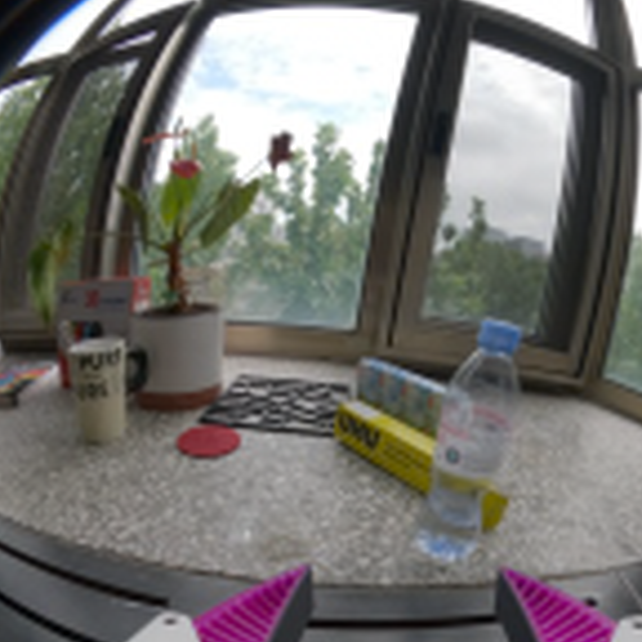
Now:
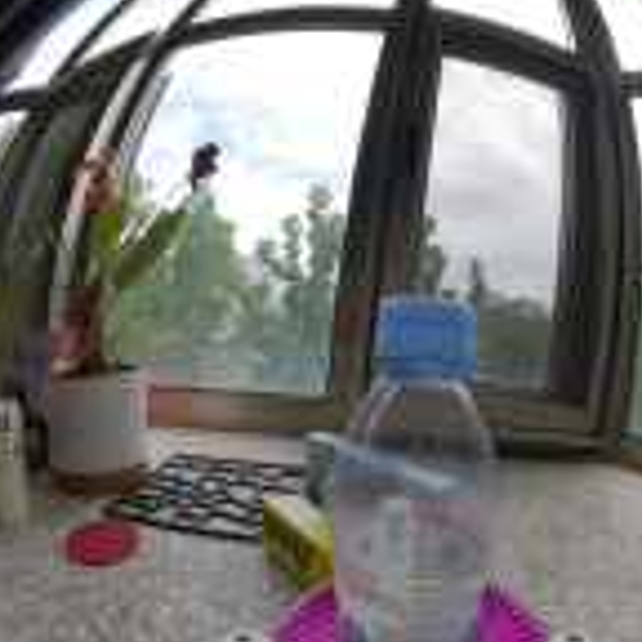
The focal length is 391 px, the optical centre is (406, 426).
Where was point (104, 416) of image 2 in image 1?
[197, 346]
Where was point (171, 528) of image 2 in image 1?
[262, 429]
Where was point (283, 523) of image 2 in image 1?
[356, 420]
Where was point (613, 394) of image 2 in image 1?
[593, 343]
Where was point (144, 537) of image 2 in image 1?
[243, 435]
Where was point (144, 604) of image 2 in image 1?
[262, 477]
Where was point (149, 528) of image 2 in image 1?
[244, 429]
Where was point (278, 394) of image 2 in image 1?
[315, 326]
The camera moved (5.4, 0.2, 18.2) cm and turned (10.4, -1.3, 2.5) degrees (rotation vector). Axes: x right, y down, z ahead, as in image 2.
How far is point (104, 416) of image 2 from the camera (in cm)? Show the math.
Match in image 1: (197, 346)
Lens distortion: too large to triangulate
Estimated depth ~ 36.4 cm
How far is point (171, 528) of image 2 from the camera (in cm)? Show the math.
Match in image 1: (262, 429)
Lens distortion: too large to triangulate
Estimated depth ~ 34.6 cm
